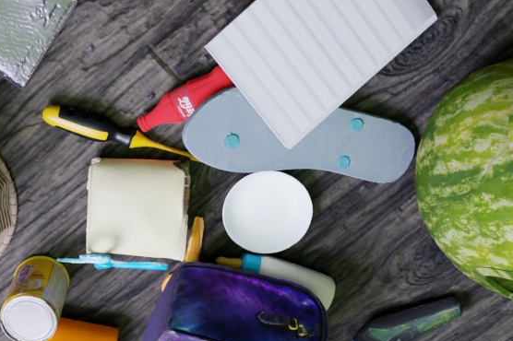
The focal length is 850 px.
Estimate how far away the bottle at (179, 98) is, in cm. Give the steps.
Edges: (141, 131), (224, 71)
Actual span parallel to the image plane ~ 11.2 cm
Span in pixels = sqrt((224 - 141)**2 + (131 - 71)**2) = 102 px
Distance from the camera = focal length * actual span / span in pixels = 850 * 11.2 / 102 = 93.3 cm
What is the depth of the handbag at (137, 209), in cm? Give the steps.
Edges: (87, 207), (188, 207)
Actual span parallel to the image plane ~ 11.6 cm
Span in pixels = 188 - 87 = 101 px
Distance from the camera = focal length * actual span / span in pixels = 850 * 11.6 / 101 = 97.6 cm
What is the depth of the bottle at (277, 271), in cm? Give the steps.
Edges: (217, 257), (331, 305)
Actual span parallel to the image plane ~ 14.8 cm
Span in pixels = sqrt((331 - 217)**2 + (305 - 257)**2) = 124 px
Distance from the camera = focal length * actual span / span in pixels = 850 * 14.8 / 124 = 101.5 cm
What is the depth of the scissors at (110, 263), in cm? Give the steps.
Edges: (57, 261), (167, 263)
Actual span parallel to the image plane ~ 12.7 cm
Span in pixels = sqrt((167 - 57)**2 + (263 - 261)**2) = 110 px
Distance from the camera = focal length * actual span / span in pixels = 850 * 12.7 / 110 = 98.1 cm
